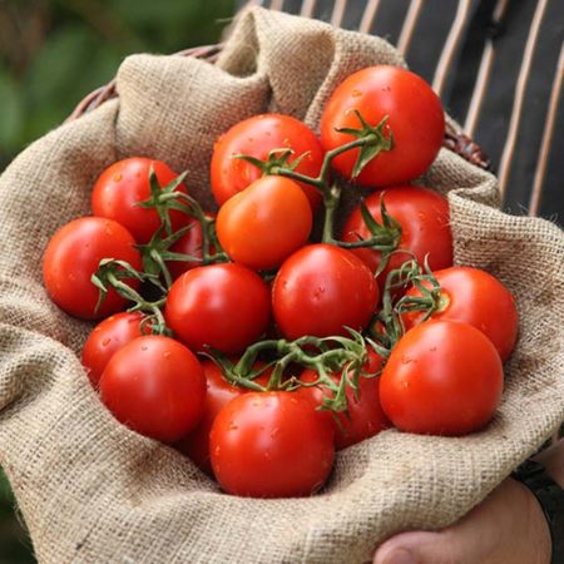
Edge to edge, the tomato at (x=271, y=446) spans 6.4 centimeters.
The tomato at (x=271, y=446) sits 85.0 centimeters from the camera.
